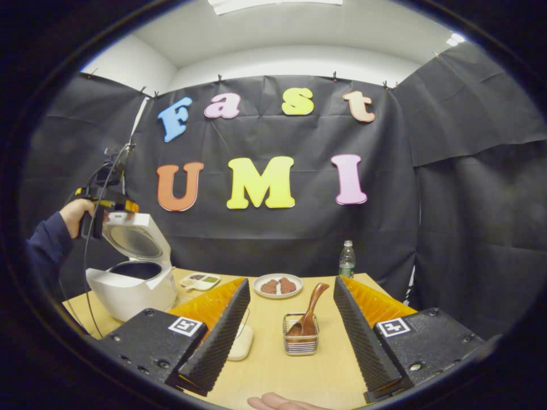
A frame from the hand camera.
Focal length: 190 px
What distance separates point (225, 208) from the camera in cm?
About 92.9 cm.
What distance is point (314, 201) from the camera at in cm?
About 88.1 cm.
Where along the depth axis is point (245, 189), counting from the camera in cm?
About 93.4 cm.
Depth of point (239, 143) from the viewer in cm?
About 95.3 cm.
